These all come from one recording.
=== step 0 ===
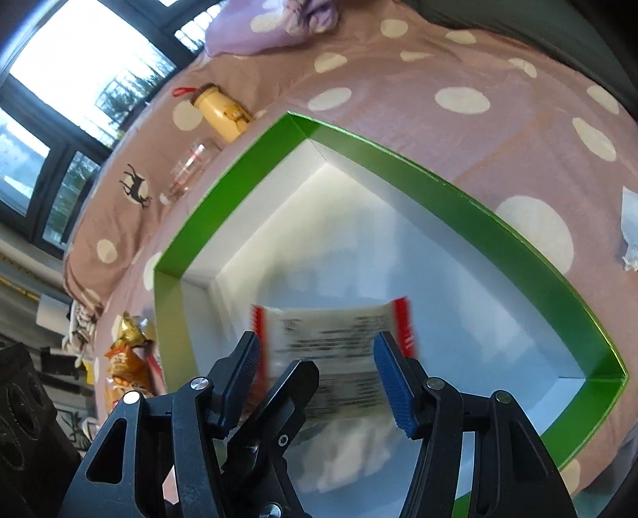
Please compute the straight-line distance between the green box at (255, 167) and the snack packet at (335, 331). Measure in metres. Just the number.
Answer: 0.157
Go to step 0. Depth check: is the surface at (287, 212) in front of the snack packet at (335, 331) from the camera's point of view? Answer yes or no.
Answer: no
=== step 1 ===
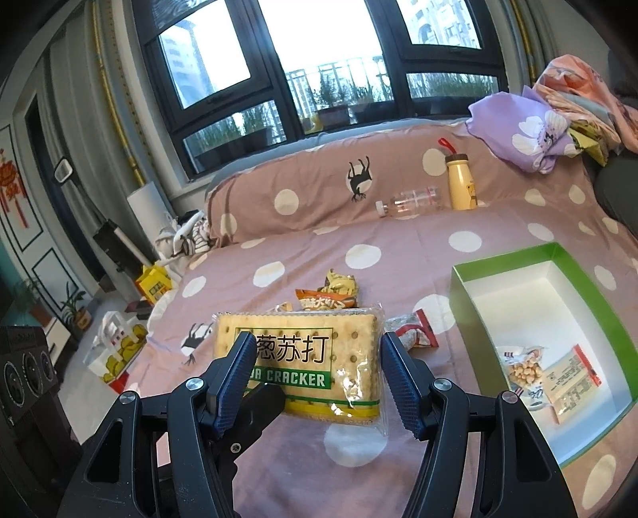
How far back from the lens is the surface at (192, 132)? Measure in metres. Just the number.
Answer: 1.066
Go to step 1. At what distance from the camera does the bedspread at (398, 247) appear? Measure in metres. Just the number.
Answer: 0.455
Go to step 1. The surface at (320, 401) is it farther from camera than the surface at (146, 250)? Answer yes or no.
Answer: no
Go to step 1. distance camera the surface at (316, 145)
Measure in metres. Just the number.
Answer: 0.610
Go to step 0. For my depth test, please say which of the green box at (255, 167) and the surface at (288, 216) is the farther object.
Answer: surface at (288, 216)
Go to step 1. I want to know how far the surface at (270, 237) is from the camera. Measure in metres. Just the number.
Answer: 0.640
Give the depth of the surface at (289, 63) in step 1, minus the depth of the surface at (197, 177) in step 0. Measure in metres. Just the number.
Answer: 0.474
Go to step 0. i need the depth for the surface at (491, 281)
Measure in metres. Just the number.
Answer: 0.112
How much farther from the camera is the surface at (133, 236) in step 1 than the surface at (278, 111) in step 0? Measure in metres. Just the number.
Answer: 0.770
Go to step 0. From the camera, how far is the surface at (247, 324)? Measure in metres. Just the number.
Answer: 0.211
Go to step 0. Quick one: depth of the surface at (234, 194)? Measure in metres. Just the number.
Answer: 0.209
